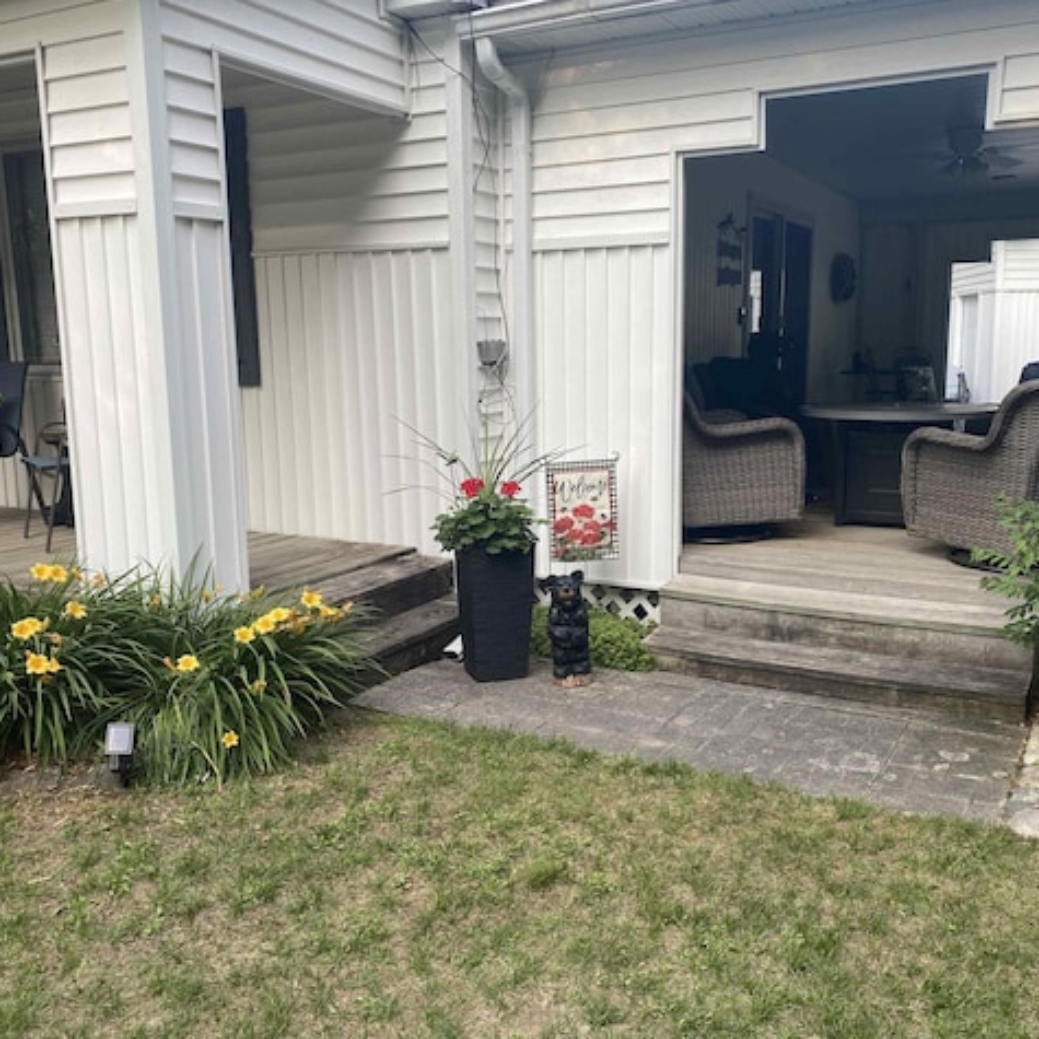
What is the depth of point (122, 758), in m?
3.26
